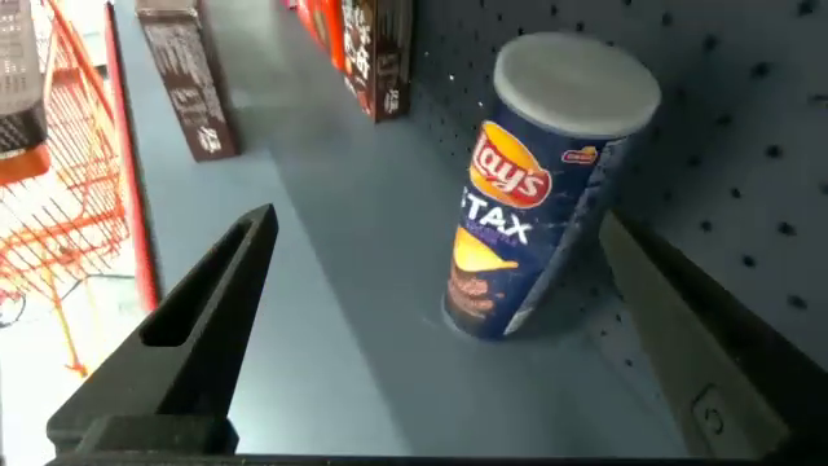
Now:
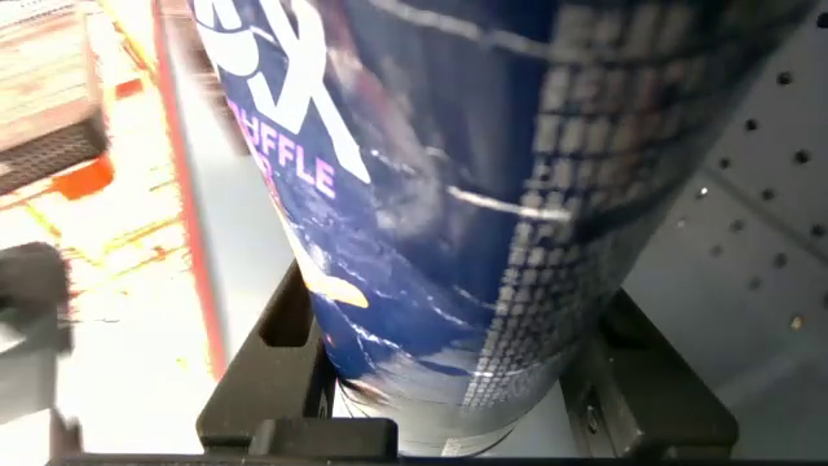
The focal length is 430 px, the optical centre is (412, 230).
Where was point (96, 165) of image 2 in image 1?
[27, 152]
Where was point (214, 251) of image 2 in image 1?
[161, 235]
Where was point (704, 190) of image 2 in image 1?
hidden
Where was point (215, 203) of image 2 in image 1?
[164, 195]
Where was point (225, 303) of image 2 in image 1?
[170, 277]
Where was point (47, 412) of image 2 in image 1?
out of view
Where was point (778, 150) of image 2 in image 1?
hidden
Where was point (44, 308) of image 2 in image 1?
out of view
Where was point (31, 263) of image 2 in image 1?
out of view
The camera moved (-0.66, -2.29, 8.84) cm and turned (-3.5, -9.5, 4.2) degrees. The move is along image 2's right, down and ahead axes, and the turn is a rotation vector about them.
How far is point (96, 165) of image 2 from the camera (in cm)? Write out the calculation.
Match in image 1: (27, 152)
Lens distortion: small
Without the rotation = (27, 152) rotated by (3.5, 9.5, -4.2) degrees = (132, 159)
Parallax in x = 132 - 96 = 36 px
Pixels from centre = 132 - 412 = -280 px
Depth = (focal length × move right - pixels from centre × move ahead) / parallax = (430 × (-0.66) - (-280) × 8.84) / 36 = (-283.8 - (-2475.2)) / 36 = 2191.4 / 36 = 60.9 cm
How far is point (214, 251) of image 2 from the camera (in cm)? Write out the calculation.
Match in image 1: (161, 235)
Lens distortion: small
Without the rotation = (161, 235) rotated by (3.5, 9.5, -4.2) degrees = (249, 224)
Parallax in x = 249 - 214 = 35 px
Pixels from centre = 249 - 412 = -163 px
Depth = (focal length × move right - pixels from centre × move ahead) / parallax = (430 × (-0.66) - (-163) × 8.84) / 35 = (-283.8 - (-1440.92)) / 35 = 1157.12 / 35 = 33.1 cm
